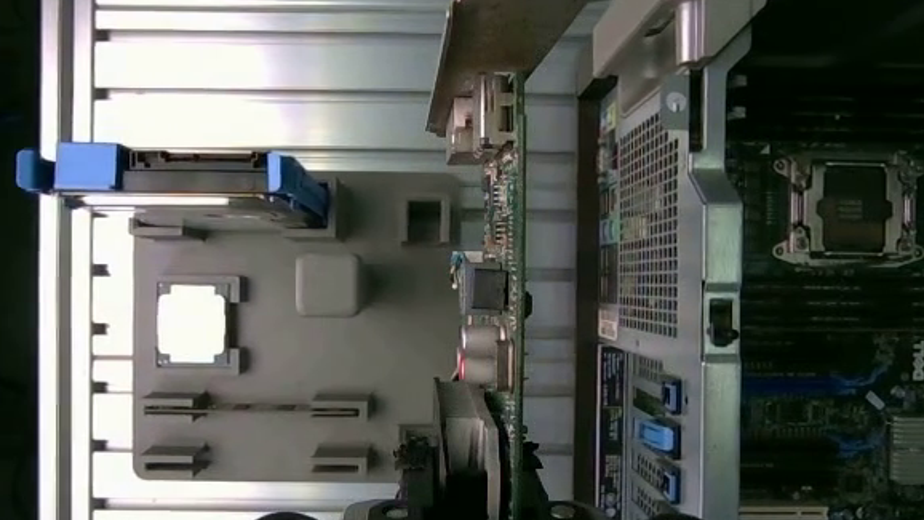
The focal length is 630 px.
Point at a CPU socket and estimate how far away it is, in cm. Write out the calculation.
Location: (851, 200)
Opposite edges: (790, 209), (915, 209)
Size in pixels = 915 - 790 = 125 px
Physical size ≈ 8.4 cm
Depth = focal length · physical size / size in pixels = 630 · 8.4 / 125 = 42.3 cm
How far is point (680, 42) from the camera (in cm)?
27.2
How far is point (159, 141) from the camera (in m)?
0.428
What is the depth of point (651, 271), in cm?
32.2
